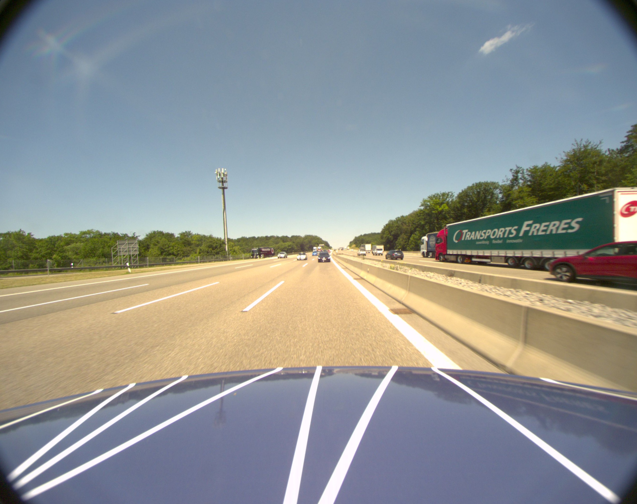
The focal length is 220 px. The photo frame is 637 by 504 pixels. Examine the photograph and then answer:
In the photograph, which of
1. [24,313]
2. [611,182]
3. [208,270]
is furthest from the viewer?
[611,182]

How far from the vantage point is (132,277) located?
1710 cm

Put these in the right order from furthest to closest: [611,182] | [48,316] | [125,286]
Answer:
[611,182], [125,286], [48,316]

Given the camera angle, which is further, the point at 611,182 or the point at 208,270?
the point at 611,182

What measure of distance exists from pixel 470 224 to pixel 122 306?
24114 millimetres

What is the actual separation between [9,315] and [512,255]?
2446cm

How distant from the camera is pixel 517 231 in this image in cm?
1517

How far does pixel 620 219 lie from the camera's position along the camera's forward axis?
32.4ft

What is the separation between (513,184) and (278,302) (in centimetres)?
9453

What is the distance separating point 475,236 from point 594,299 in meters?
13.8

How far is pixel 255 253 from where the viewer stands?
69.6 metres

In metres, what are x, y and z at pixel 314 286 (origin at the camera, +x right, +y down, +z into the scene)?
(-0.25, 1.53, 10.77)

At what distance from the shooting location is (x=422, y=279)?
7.81m

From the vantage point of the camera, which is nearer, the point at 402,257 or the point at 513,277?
the point at 513,277

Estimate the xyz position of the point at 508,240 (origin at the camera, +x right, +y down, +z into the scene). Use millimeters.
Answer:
(13425, -971, 15889)

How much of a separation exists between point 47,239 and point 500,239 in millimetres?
126831

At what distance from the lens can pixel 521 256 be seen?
1489 centimetres

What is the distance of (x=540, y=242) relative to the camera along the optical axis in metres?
13.6

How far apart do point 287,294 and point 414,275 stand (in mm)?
5141

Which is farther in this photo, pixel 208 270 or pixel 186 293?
pixel 208 270

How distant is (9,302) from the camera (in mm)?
8517

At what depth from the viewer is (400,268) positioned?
34.5ft

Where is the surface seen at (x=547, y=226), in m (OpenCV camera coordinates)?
(13.36, -1.67, 13.13)
